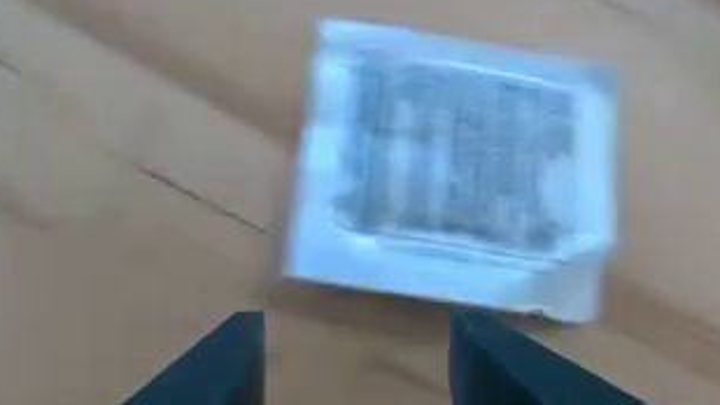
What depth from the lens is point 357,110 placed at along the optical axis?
0.424ft

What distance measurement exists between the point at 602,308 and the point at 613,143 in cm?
3.0

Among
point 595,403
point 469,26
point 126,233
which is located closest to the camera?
point 595,403

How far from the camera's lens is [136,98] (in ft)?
0.402

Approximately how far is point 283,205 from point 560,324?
51mm

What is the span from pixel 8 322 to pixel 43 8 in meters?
0.053

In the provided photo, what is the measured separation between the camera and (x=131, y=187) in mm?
119

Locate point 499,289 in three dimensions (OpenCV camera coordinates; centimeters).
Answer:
(2.3, 1.4, 12.7)

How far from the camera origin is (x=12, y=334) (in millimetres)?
110

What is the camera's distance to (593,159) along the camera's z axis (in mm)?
138

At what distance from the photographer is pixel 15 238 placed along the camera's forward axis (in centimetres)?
11.3

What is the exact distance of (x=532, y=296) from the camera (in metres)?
0.128

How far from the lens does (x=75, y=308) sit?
0.371ft

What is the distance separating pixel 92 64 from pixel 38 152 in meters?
0.017

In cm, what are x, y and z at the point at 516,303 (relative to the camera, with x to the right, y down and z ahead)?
(2.5, 1.7, 12.7)

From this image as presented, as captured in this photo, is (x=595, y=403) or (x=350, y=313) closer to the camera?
(x=595, y=403)

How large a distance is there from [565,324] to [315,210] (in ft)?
0.153

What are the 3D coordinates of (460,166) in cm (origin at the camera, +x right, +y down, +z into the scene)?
(1.7, -0.6, 13.2)

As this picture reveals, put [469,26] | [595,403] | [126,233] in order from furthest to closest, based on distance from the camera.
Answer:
[469,26], [126,233], [595,403]

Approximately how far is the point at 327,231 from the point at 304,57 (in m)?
0.031

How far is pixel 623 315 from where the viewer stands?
133 millimetres

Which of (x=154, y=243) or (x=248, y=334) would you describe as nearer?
(x=248, y=334)

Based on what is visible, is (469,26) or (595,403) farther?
(469,26)
